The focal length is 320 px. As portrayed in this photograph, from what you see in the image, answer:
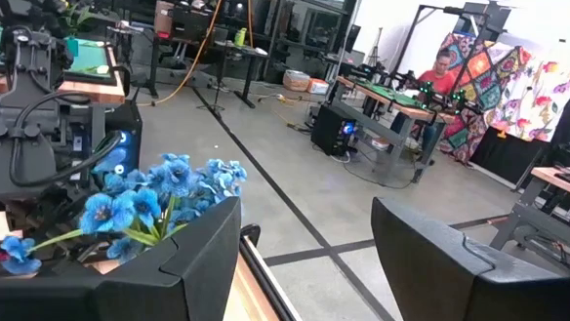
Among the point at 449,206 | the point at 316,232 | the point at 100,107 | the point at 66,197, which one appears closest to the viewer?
the point at 66,197

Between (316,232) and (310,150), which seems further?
(310,150)

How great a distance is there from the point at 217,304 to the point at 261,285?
24.03 inches

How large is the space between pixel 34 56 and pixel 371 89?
3317mm

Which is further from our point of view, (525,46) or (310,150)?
(525,46)

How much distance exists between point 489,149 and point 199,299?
525.9 centimetres

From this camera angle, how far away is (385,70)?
12.366 ft

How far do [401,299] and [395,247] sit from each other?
0.014 metres

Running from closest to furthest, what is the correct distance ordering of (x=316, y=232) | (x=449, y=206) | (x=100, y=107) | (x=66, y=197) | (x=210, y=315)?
(x=210, y=315) → (x=66, y=197) → (x=100, y=107) → (x=316, y=232) → (x=449, y=206)

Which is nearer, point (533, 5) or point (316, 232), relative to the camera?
point (316, 232)

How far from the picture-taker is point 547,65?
12.584 ft

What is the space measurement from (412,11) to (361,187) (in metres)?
2.741

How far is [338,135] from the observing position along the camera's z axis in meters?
3.528

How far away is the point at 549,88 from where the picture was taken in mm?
3844

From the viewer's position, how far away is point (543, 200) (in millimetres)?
2353

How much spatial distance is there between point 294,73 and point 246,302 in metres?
5.196

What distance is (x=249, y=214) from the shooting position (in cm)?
227.5

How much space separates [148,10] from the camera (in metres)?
3.659

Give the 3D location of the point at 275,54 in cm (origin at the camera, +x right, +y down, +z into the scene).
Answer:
(-15.4, -176.2, 523.2)

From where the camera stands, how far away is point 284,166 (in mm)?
3129

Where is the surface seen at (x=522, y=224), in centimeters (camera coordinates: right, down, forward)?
(185.9, 50.4, 245.7)

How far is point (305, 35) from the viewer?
5.088 metres

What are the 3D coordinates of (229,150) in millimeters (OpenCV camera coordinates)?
(-540, -97, 3109)
